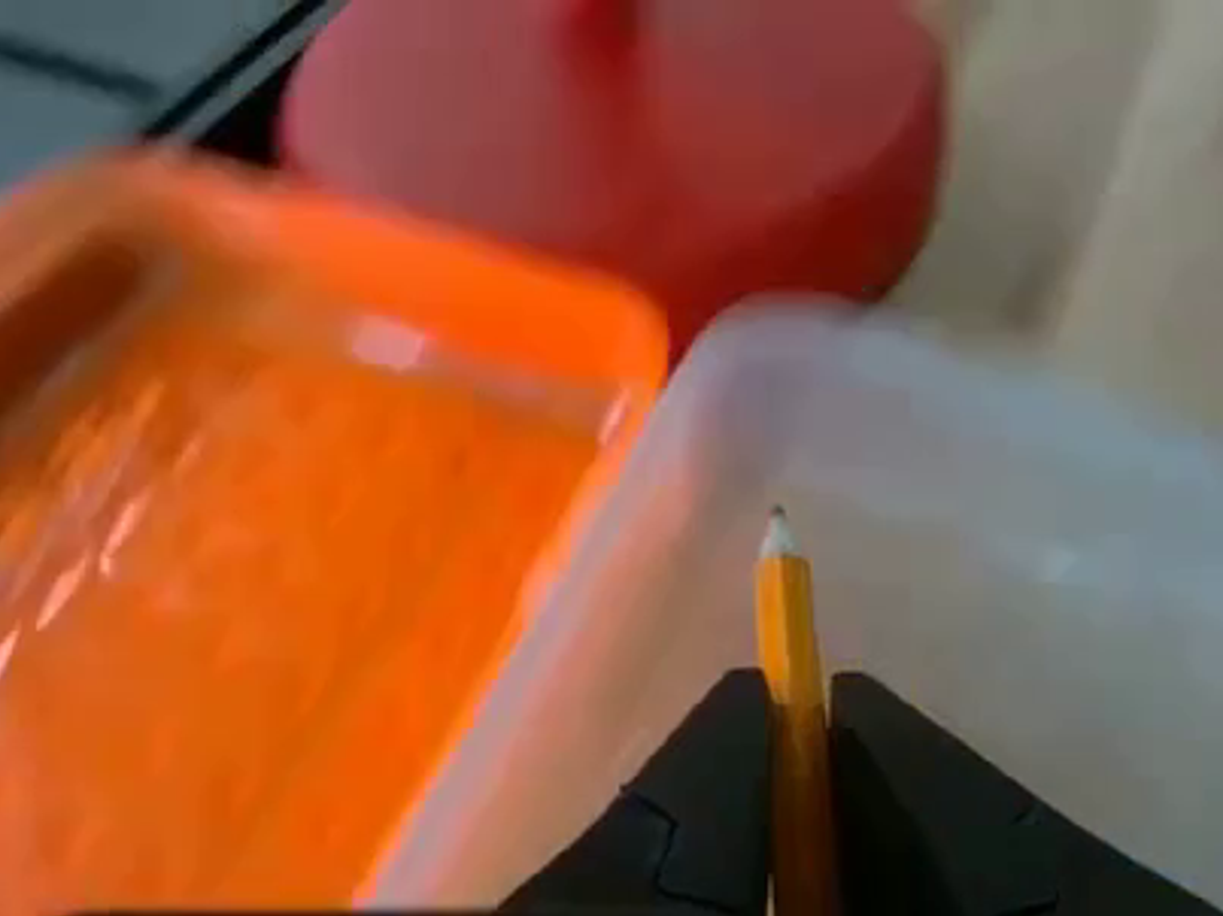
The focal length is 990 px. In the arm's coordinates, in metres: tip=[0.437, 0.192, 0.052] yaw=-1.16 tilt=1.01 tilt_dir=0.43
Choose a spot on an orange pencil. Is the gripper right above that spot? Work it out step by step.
Orange pencil: pixel (793, 714)
Where the gripper would land: (803, 860)
Gap right in the picture ~ -0.003 m
Gap up in the picture ~ -0.005 m (measured in the arm's xy plane; from this camera angle, the point appears above the landing spot)
Picture right, in the arm's axes = (cos(yaw), sin(yaw)) = (cos(-1.16), sin(-1.16)) = (0.399, -0.917)
Picture up, in the arm's axes = (-sin(yaw), cos(yaw)) = (0.917, 0.399)
Move = gap right * picture right + gap up * picture up = -0.003 * (0.399, -0.917) + (-0.005) * (0.917, 0.399) = (-0.006, 0.001) m
New position = tip + move = (0.437, 0.192) + (-0.006, 0.001) = (0.431, 0.193) m
Length of the move = sqrt((-0.006)**2 + 0.001**2) = 0.006 m
Lined up (within 0.02 m)? 0.006 < 0.02, so yes
